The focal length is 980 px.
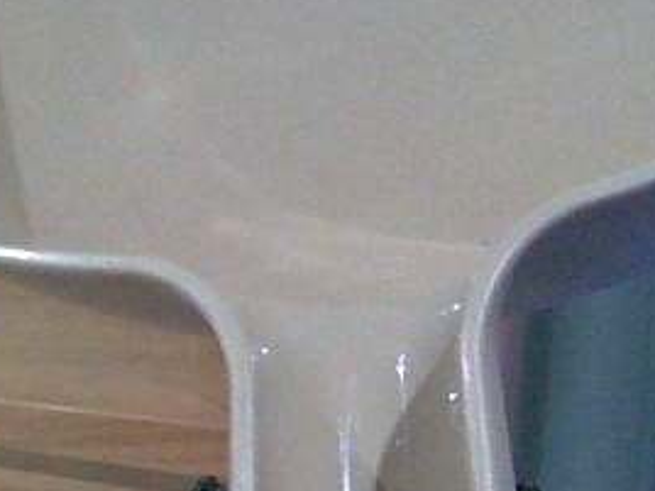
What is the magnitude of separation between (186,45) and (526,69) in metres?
0.076

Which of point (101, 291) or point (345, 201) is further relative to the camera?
point (345, 201)

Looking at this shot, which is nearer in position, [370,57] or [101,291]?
[101,291]

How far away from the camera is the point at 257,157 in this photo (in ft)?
0.686

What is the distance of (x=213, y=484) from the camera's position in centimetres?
9.3

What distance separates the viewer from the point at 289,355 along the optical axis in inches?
4.06

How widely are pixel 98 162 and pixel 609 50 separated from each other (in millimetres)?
111

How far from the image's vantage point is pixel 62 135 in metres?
0.225

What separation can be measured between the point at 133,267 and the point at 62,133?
0.131m

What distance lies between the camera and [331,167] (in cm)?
20.3

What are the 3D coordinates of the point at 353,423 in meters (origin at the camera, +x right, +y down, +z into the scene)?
(0.003, 0.019, 0.102)

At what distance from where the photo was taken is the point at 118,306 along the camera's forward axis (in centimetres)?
11.5

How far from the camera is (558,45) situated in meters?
0.196

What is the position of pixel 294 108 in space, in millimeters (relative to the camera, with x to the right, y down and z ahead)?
(-7, -29, 209)

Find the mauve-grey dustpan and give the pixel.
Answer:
[353,30]

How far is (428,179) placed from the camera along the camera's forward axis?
19.6 centimetres
